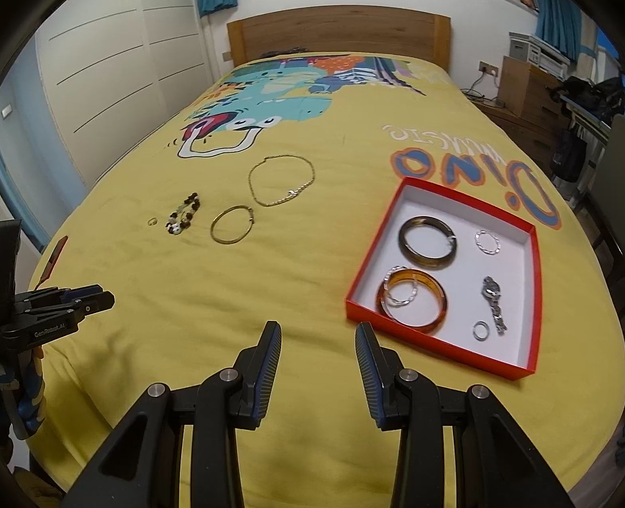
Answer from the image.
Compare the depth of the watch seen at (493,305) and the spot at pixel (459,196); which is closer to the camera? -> The watch seen at (493,305).
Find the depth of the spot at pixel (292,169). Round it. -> Approx. 39 cm.
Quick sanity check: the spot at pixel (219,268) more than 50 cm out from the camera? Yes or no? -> No.
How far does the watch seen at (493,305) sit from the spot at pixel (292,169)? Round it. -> Approx. 35 cm.
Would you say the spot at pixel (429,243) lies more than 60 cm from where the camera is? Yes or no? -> No.
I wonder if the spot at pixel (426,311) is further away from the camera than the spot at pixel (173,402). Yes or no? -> Yes.
